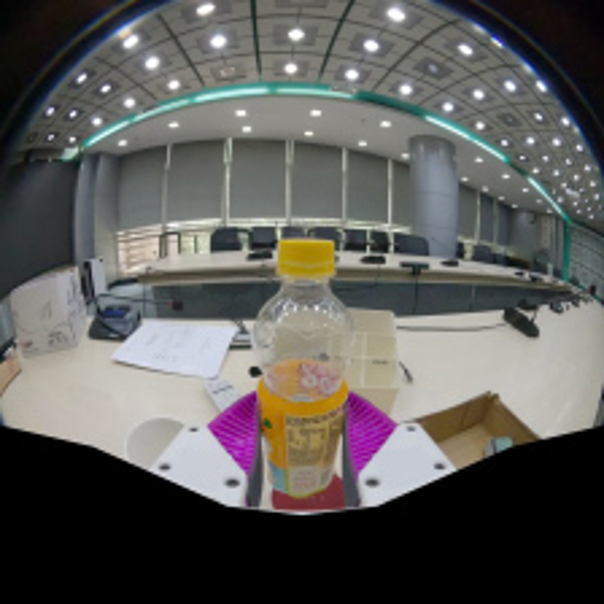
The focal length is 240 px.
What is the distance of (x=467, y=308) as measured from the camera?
2.084 m

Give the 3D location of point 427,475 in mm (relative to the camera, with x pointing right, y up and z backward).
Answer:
(56, -79, -71)

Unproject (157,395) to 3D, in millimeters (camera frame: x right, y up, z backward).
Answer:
(-263, -170, -343)

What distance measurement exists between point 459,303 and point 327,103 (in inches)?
129.46

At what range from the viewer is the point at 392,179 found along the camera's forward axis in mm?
5340

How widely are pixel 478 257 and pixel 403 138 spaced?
2775 millimetres

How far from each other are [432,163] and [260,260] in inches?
147.84

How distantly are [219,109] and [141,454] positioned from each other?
13.452ft

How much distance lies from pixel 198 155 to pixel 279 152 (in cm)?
181.0

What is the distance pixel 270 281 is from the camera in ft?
5.877

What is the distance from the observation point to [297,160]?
4661mm

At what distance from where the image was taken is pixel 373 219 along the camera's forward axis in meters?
5.596

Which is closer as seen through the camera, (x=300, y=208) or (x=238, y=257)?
(x=238, y=257)

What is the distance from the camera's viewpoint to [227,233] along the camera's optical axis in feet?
13.807

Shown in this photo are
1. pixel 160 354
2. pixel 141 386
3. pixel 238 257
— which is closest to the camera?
pixel 141 386

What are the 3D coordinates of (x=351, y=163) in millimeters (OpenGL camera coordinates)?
(1210, 3379, -4969)

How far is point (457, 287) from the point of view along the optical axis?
196.0cm

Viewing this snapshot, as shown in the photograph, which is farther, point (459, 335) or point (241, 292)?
point (241, 292)

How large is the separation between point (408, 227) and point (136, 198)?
6996 mm

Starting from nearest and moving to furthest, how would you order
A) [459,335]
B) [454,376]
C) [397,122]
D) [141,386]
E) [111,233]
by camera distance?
[141,386] → [454,376] → [459,335] → [397,122] → [111,233]

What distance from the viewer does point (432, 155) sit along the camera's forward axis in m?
3.158

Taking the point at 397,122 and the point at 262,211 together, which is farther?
the point at 262,211

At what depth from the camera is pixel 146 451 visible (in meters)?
0.182
